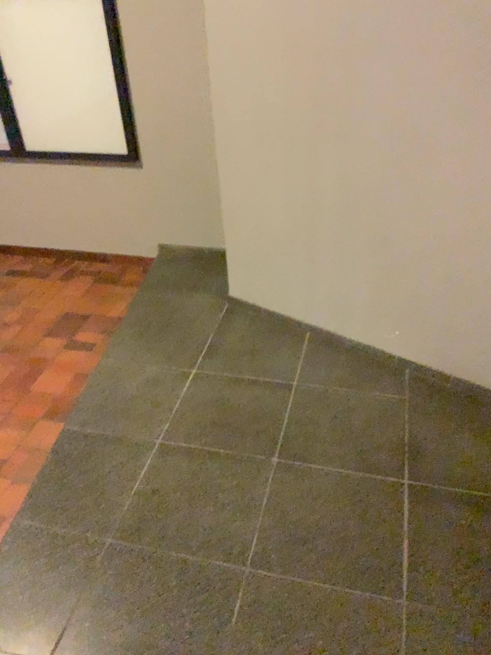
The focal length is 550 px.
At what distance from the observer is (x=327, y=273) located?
306 cm

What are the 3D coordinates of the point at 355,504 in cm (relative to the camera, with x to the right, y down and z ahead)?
(47, 77, 230)

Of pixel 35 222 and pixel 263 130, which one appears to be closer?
pixel 263 130

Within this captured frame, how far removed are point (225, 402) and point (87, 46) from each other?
253 centimetres

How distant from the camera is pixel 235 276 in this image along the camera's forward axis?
3.52 meters

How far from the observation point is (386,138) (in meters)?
2.47

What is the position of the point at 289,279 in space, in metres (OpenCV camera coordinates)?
(0.27, -0.25, 3.26)

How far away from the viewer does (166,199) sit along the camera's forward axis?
13.5 feet

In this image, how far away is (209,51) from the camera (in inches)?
110

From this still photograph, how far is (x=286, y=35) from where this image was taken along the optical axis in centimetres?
253

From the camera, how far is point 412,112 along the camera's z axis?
7.68 feet

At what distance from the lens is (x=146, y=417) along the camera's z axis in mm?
2797

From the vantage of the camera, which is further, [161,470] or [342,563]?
[161,470]

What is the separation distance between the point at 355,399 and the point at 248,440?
2.02 ft

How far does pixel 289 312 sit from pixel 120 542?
170 cm

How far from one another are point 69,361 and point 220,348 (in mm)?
995

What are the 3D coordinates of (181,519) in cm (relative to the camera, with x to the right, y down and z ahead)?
(-26, 83, 228)

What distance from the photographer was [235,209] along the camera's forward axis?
3.23 meters

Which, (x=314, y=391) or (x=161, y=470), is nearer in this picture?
(x=161, y=470)

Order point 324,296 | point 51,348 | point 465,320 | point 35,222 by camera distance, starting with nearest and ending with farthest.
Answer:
point 465,320 < point 324,296 < point 51,348 < point 35,222

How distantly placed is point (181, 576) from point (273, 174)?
78.8 inches

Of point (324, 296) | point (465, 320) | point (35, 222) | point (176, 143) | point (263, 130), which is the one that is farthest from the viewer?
point (35, 222)

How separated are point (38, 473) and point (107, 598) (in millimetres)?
777
